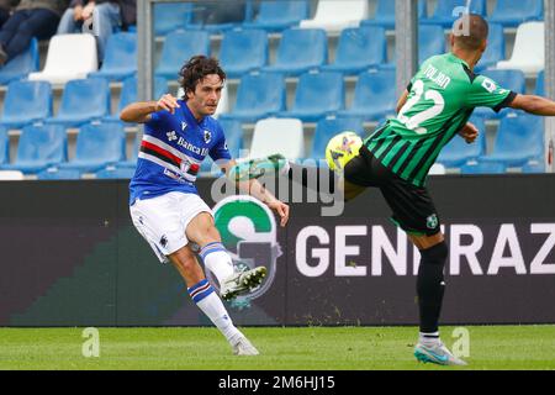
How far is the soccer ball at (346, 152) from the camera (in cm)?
1064.8
